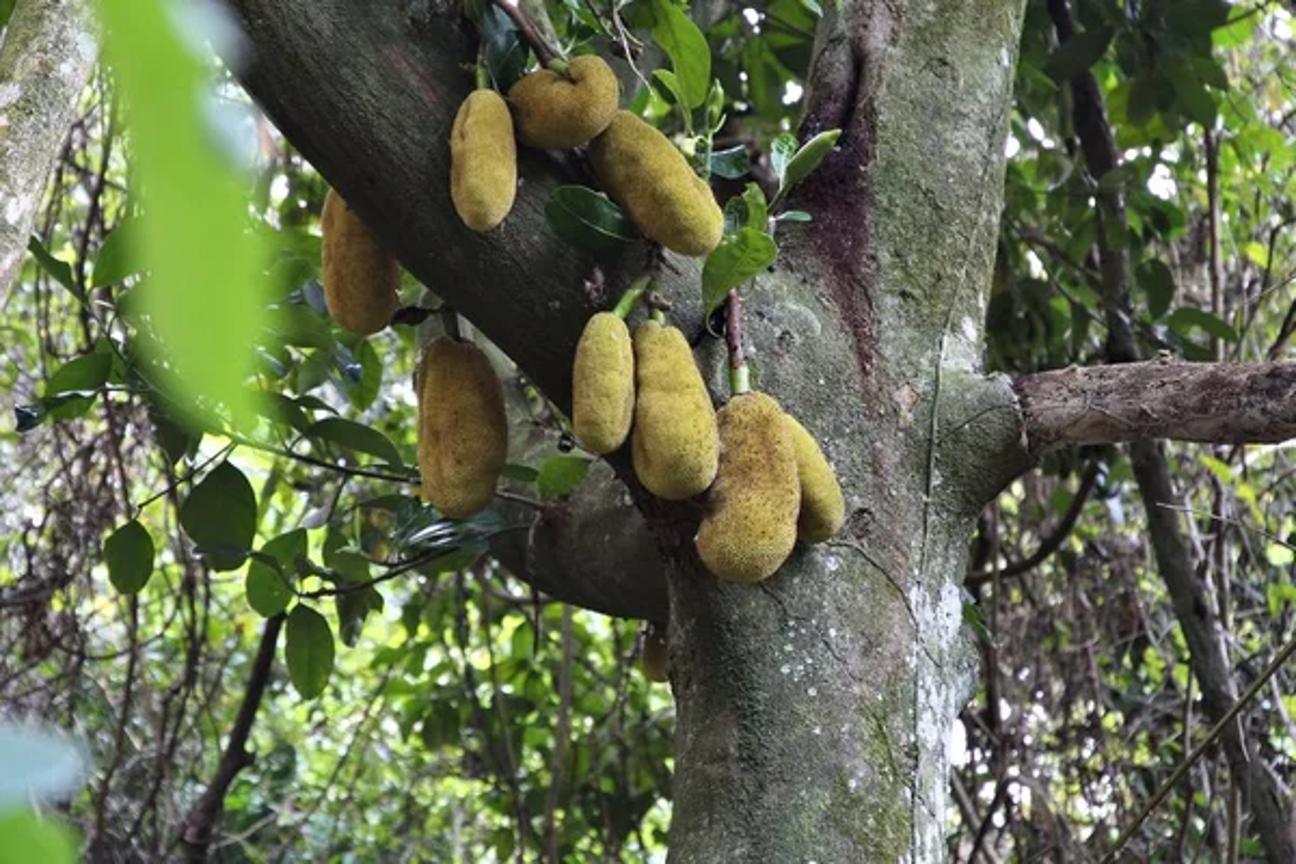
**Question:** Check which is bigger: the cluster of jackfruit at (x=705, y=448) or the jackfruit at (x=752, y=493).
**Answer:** cluster of jackfruit

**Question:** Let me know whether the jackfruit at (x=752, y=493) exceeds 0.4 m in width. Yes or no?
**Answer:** no

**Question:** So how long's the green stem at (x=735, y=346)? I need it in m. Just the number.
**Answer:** 0.19

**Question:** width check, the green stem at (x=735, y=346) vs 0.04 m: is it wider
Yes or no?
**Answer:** no

